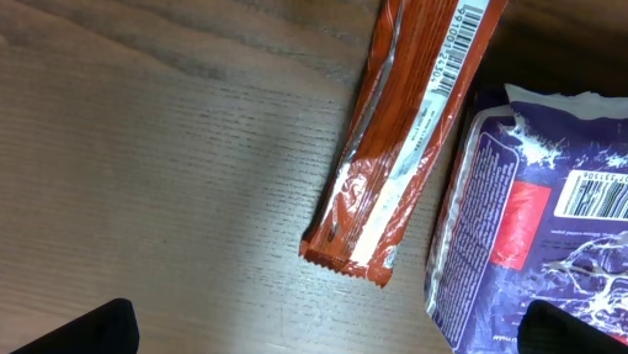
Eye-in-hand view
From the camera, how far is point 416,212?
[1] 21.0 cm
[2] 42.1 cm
1
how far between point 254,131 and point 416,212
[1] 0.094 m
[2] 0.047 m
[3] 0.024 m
1
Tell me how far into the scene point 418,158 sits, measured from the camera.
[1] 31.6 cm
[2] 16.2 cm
2
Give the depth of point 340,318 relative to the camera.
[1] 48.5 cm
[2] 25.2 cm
2
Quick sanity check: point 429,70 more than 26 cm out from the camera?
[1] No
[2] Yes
1
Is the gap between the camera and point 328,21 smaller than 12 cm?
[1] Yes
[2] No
2
